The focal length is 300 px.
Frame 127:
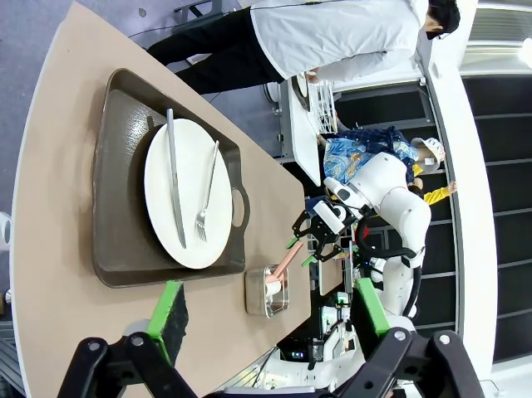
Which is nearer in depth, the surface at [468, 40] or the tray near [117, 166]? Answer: the tray near [117, 166]
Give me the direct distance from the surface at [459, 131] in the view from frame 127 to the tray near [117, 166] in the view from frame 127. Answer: 4.85 m
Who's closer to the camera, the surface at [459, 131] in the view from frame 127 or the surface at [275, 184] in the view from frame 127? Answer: the surface at [275, 184] in the view from frame 127
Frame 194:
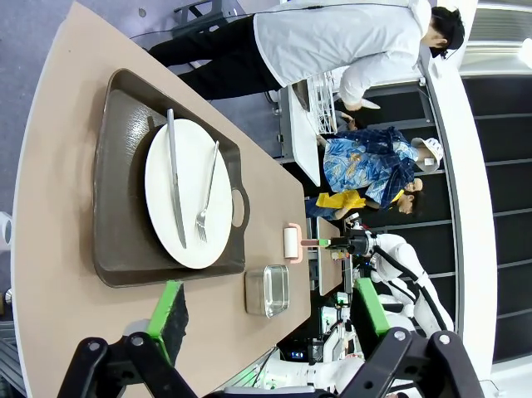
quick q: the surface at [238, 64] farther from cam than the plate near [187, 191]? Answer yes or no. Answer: yes
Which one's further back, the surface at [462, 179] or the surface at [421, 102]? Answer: the surface at [421, 102]
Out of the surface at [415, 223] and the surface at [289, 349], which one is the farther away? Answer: the surface at [415, 223]
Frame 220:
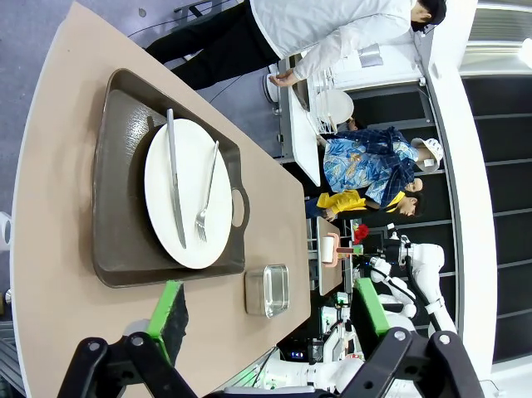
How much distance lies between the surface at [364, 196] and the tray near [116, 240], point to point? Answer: 1.93 m
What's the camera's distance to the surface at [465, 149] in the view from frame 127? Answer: 3.81 m
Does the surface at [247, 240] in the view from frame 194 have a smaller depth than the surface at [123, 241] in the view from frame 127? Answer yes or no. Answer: no
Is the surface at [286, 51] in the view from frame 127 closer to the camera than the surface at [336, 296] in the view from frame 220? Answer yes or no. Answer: yes
